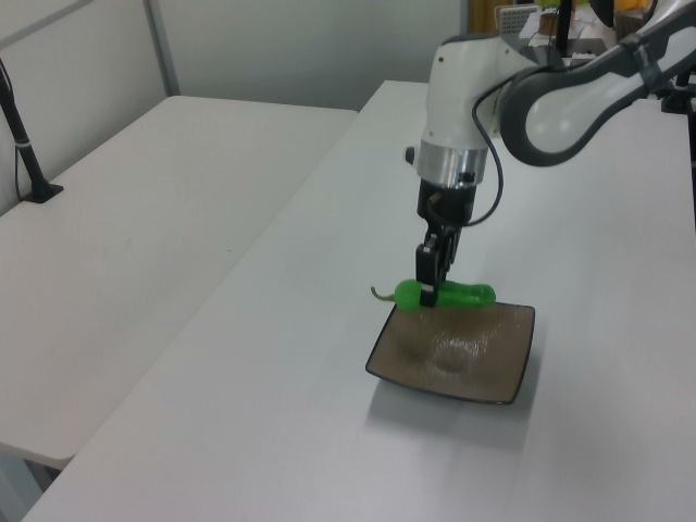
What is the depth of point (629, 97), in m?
0.724
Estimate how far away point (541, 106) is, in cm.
71.6
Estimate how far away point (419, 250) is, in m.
0.862
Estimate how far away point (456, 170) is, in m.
0.831
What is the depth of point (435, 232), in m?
0.873
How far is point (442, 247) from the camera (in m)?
0.888
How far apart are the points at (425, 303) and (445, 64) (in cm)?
32.2
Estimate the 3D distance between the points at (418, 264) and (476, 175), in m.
0.138
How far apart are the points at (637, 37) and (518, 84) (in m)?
0.132
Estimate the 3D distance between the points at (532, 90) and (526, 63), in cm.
10.3
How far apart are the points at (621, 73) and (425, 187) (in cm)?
26.8
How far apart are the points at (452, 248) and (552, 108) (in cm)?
26.6
